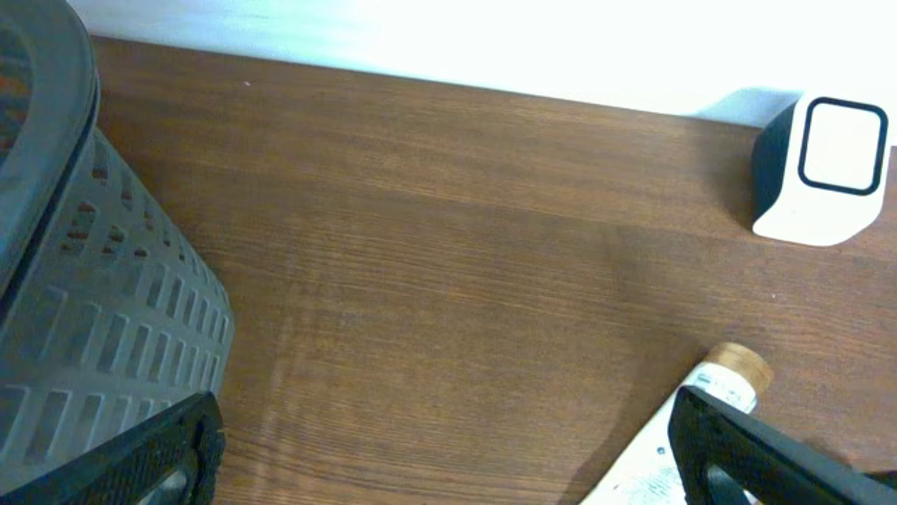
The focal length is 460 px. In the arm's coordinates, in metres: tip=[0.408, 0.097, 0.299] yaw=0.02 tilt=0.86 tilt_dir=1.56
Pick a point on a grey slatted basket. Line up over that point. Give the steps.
Grey slatted basket: at (117, 316)
Going straight down, the gripper lands at: (434, 439)
Error right in the picture ≈ -0.159 m
Error up in the picture ≈ 0.051 m
Picture right, in the arm's axes = (cos(yaw), sin(yaw)) = (cos(0.02), sin(0.02)) = (1.000, 0.020)
Picture up, in the arm's axes = (-sin(yaw), cos(yaw)) = (-0.020, 1.000)
Move = error right × picture right + error up × picture up = -0.159 × (1.000, 0.020) + 0.051 × (-0.020, 1.000) = (-0.160, 0.048) m
Goal = tip + move = (0.408, 0.097) + (-0.160, 0.048) = (0.248, 0.145) m
Distance to move = √((-0.160)² + 0.048²) = 0.167 m
Lined up before moving (within 0.02 m)? 0.167 ≥ 0.02, so no
